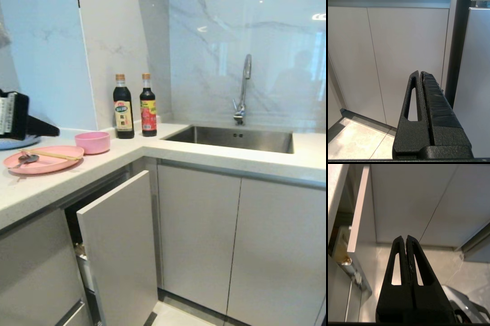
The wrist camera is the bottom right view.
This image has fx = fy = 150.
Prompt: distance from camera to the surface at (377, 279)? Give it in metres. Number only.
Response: 1.048

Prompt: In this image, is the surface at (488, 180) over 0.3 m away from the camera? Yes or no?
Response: Yes

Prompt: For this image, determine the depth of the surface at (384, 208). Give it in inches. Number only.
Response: 28.7

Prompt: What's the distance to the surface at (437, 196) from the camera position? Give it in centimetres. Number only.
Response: 71.2

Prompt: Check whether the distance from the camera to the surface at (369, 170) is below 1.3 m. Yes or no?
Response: Yes

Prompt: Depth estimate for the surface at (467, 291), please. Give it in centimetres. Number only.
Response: 111.2

